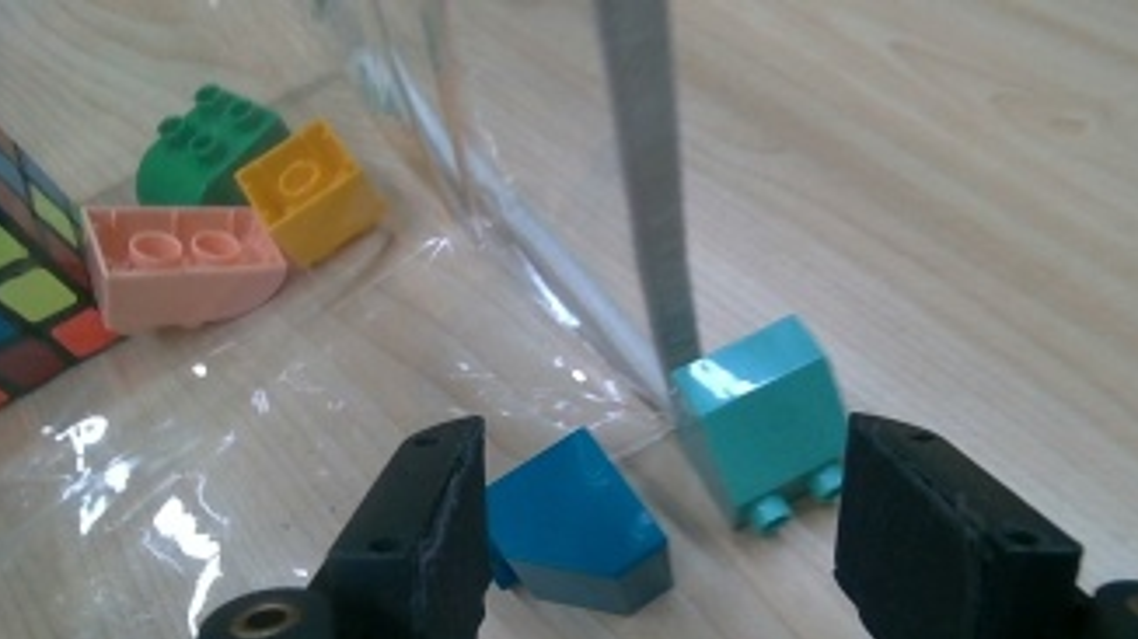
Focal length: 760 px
<question>Quick one: is the orange brick seen at (312, 190) under 4.7 centimeters wide? True or false?</question>
<answer>true</answer>
<question>Compare the depth of the green brick seen at (211, 144) and the blue sloped brick seen at (577, 522). Which is farther?</question>
<answer>green brick</answer>
<question>Which one is less deep in the scene, the teal brick seen at (759, 420) or the pink brick seen at (183, 263)?</question>
<answer>teal brick</answer>
